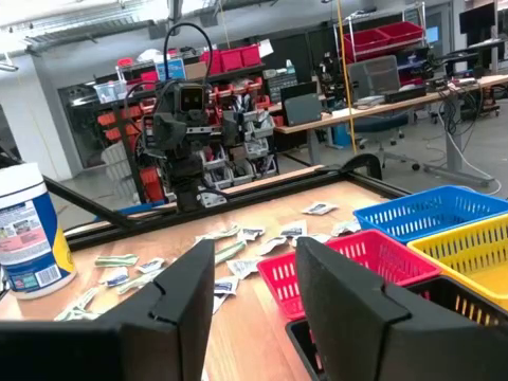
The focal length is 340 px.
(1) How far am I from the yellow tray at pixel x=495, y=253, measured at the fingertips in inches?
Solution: roughly 15.7 inches
